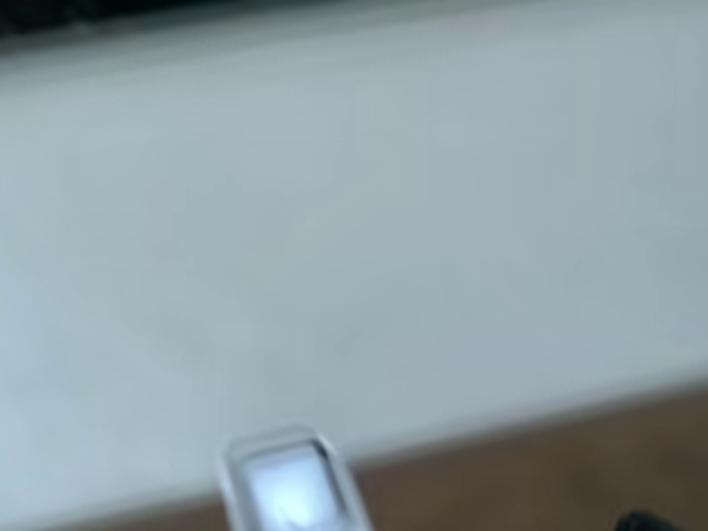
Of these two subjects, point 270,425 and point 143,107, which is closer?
point 143,107

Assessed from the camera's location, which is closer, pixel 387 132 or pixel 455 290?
pixel 387 132

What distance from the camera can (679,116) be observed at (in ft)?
1.979

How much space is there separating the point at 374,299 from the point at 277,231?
0.336 ft

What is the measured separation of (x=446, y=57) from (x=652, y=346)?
1.154ft

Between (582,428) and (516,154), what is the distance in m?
0.242

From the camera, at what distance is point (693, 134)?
61.4cm

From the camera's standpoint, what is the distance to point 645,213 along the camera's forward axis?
2.080ft

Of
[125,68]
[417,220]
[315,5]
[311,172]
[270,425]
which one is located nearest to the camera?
[125,68]

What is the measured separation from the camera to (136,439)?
0.581m

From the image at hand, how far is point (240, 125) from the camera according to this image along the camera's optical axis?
49.7cm

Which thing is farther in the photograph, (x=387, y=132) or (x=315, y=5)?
(x=387, y=132)

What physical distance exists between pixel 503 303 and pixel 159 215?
29.5 cm

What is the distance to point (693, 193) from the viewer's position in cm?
64.1

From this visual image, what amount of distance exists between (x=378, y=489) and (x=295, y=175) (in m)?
0.260

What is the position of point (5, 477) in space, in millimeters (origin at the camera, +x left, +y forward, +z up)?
(284, 559, -174)

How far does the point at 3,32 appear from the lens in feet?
1.457

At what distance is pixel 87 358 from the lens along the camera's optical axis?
1.755 feet

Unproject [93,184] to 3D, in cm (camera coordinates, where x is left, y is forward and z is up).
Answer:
(17.7, 48.1, 5.5)

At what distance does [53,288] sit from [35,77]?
0.148 metres

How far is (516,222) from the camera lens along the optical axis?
0.600 meters

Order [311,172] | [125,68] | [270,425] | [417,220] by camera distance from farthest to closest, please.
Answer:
[270,425] > [417,220] > [311,172] > [125,68]

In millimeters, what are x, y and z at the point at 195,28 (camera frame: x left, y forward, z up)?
(103, 470, 153)
